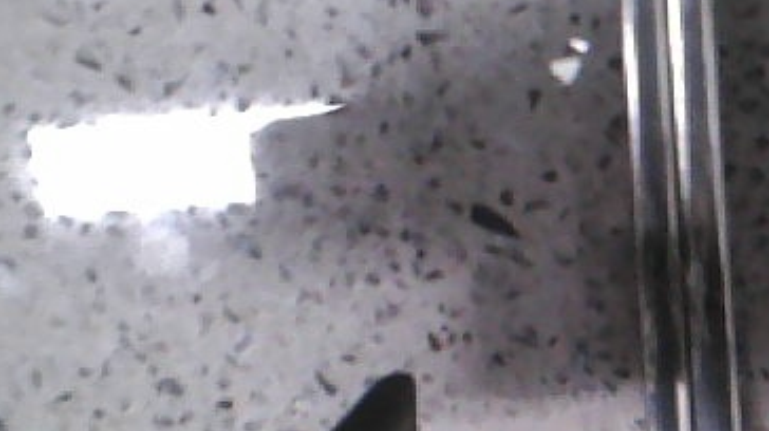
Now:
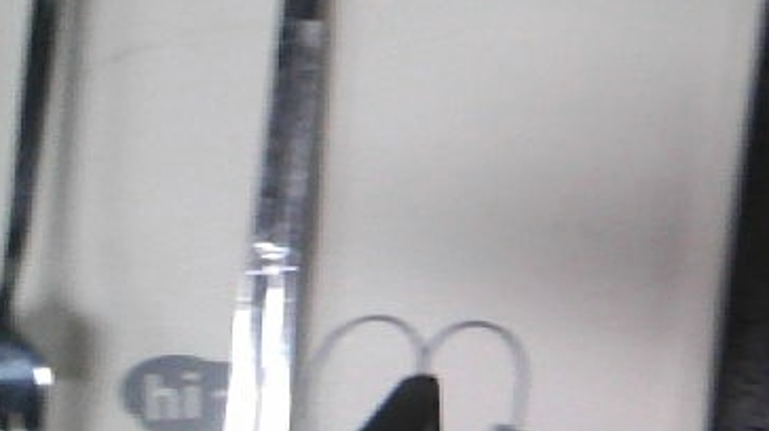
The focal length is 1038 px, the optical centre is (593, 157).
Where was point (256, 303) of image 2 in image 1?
out of view
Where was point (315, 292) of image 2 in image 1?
out of view
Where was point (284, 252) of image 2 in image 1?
out of view
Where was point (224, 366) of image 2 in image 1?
out of view
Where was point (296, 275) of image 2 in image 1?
out of view
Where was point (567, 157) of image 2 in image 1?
out of view
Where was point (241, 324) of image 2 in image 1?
out of view
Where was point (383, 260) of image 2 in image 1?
out of view
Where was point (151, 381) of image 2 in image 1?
out of view
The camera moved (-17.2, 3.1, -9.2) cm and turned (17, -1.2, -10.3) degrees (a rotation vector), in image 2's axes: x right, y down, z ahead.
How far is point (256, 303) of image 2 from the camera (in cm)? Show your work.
In image 1: out of view, so can't triangulate
Depth by eye: about 22.9 cm
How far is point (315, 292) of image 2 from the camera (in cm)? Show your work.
In image 1: out of view, so can't triangulate
Depth by eye: about 22.9 cm
